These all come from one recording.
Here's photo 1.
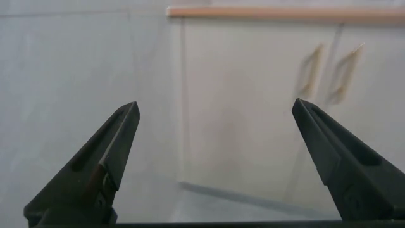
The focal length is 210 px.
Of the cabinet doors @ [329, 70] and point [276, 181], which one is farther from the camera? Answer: Point [276, 181].
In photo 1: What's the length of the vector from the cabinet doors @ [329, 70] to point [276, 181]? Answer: 402 millimeters.
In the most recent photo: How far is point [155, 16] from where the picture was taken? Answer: 499 millimeters.
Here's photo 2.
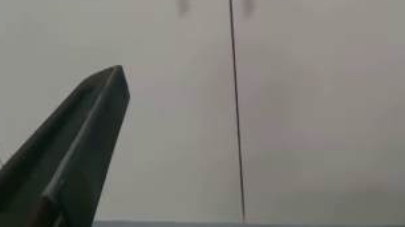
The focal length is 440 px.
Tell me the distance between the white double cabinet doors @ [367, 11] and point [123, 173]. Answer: 431 millimeters.
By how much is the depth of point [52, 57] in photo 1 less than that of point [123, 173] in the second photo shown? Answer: 408 millimeters.
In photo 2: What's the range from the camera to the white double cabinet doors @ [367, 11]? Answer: 486 millimeters.
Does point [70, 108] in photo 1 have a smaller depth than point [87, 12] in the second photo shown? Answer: Yes.
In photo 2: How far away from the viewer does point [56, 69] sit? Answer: 599 millimeters.
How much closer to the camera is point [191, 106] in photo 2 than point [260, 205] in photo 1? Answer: 258 millimeters.
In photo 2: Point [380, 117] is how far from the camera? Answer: 571 millimeters.
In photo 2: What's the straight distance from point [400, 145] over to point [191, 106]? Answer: 300 millimeters.
